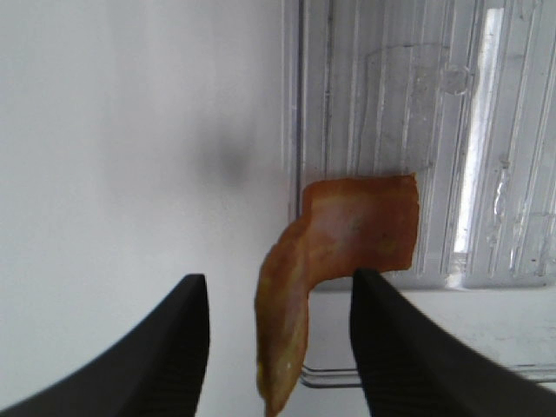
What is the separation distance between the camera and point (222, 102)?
0.551ft

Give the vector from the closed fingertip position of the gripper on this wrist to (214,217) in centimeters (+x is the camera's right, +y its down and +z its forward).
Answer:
(-2.6, -2.0, 6.1)

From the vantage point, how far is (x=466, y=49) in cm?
16.6

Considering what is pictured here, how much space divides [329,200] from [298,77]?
50mm

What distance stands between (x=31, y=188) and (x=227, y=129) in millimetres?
82

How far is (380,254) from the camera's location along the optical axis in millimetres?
183

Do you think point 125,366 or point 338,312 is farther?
point 338,312

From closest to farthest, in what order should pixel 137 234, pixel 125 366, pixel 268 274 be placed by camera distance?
pixel 125 366, pixel 268 274, pixel 137 234

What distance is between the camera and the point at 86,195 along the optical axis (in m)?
0.18

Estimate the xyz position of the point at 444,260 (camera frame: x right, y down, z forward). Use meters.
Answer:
(0.075, 0.032, 0.193)

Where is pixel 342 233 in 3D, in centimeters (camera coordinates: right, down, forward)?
(2.7, 1.8, 17.8)

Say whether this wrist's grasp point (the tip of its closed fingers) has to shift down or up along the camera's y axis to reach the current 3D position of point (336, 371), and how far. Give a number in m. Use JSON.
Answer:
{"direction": "down", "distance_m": 0.056}

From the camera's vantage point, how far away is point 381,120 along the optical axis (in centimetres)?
17.3

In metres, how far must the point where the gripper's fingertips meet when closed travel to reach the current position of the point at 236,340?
0.09

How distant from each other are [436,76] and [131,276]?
15.2 cm

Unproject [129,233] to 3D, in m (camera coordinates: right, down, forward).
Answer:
(-0.062, 0.018, 0.182)

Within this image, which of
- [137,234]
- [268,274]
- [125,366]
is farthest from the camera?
[137,234]

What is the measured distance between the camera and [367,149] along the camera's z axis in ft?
0.58

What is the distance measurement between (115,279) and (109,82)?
3.30 inches

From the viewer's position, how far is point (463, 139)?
17.7 centimetres

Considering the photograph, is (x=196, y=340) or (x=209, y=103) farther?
(x=209, y=103)

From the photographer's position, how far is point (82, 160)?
6.77 inches

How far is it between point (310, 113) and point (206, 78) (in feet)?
0.14

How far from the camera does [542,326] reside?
20.5 centimetres

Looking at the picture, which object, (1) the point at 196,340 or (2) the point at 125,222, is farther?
(2) the point at 125,222

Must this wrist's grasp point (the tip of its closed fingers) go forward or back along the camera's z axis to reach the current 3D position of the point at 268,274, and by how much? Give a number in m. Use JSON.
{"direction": "back", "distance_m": 0.021}
